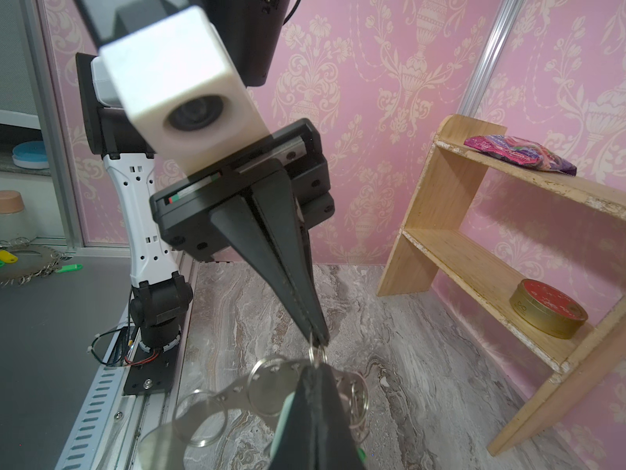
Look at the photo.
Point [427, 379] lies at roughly 58 cm from the camera.
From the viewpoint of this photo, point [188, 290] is 47 cm away.
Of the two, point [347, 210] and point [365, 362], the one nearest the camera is point [365, 362].
